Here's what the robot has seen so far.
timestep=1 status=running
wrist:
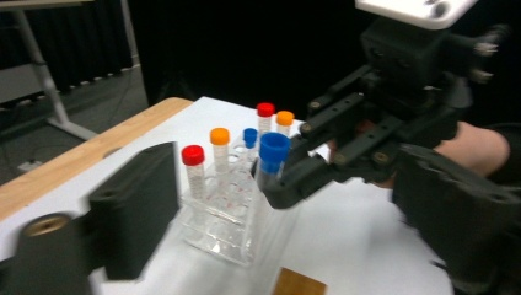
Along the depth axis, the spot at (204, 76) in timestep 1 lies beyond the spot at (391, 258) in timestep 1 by 989 millimeters.
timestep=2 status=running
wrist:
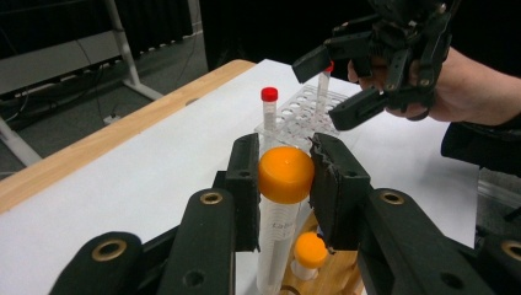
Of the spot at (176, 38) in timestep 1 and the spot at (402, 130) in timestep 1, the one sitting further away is the spot at (176, 38) in timestep 1.
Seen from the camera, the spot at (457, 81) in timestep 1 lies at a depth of 162 millimeters.
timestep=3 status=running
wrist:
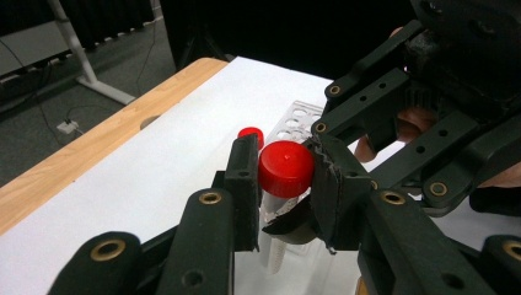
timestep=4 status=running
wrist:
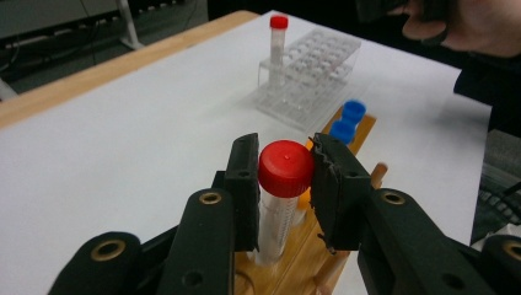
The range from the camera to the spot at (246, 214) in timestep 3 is 78 millimeters.
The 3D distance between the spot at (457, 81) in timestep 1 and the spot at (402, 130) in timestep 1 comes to 49 millimeters.
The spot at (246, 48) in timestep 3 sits 1234 millimeters from the camera.
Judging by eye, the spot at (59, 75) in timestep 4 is 1529 millimeters from the camera.
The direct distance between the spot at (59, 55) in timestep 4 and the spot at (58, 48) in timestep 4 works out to 84 millimeters.
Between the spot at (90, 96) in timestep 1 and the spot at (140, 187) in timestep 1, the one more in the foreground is the spot at (140, 187) in timestep 1.
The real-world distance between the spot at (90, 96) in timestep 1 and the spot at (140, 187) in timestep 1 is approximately 2338 millimeters.
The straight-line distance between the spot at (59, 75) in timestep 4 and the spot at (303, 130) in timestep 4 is 1735 millimeters.
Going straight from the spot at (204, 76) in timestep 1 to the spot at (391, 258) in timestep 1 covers 1176 millimeters.
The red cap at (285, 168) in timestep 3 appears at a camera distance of 87 millimeters.
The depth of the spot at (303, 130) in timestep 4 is 361 millimeters.
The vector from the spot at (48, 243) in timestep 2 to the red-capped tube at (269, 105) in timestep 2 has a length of 307 millimeters.
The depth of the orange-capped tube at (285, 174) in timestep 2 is 84 millimeters.
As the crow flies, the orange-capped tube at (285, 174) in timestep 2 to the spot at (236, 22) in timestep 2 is 1482 millimeters.
